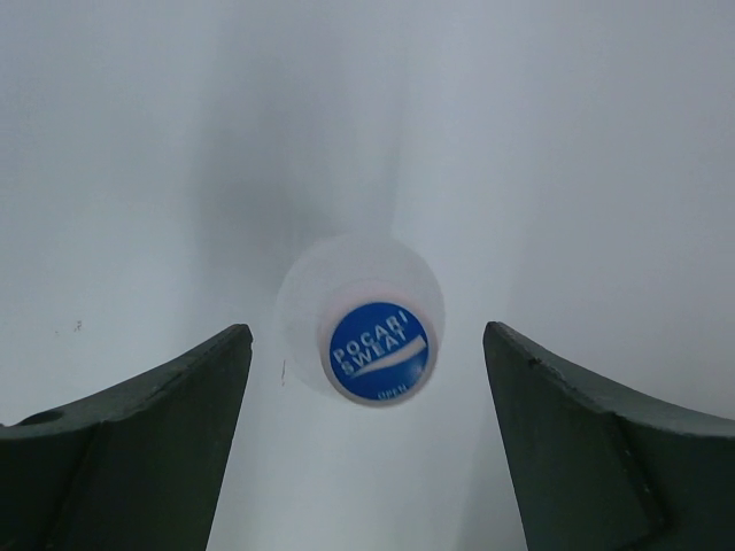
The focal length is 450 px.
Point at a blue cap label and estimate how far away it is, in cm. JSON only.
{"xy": [379, 344], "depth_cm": 10.9}
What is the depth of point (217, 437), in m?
0.12
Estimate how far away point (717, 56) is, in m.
0.33
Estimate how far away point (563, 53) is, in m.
0.32
